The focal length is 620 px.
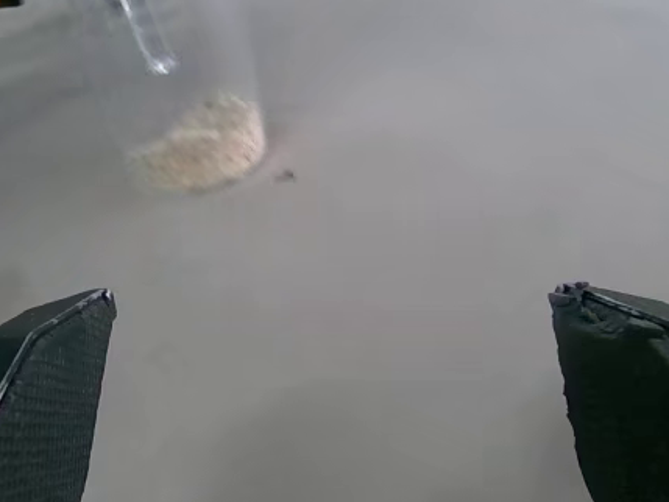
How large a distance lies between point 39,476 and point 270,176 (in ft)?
0.614

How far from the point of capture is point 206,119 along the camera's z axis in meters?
0.247

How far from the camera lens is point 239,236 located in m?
0.218

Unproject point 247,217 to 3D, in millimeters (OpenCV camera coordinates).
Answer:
(-32, -12, 227)

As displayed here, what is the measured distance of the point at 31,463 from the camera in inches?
2.57

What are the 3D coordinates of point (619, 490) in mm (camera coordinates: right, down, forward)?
(36, 30, 81)

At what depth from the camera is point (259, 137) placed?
0.829 feet

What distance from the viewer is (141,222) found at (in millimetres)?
232

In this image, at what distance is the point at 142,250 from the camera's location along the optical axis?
0.219 m

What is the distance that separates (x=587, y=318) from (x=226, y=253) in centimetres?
14.0

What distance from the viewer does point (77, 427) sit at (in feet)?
0.259

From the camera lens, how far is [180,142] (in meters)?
0.237

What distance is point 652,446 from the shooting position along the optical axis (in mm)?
75

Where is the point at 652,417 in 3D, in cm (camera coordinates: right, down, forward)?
(3.7, 1.9, 7.5)

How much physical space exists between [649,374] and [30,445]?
72 millimetres
